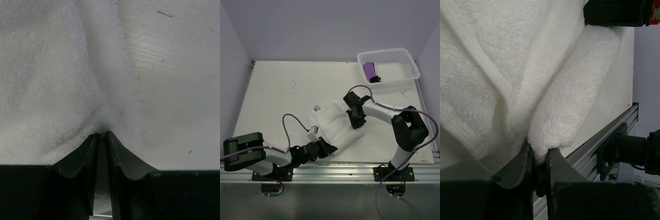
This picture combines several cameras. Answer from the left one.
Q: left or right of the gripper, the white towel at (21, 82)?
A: Left!
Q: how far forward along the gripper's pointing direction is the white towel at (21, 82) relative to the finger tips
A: The white towel at (21, 82): 1.5 centimeters.
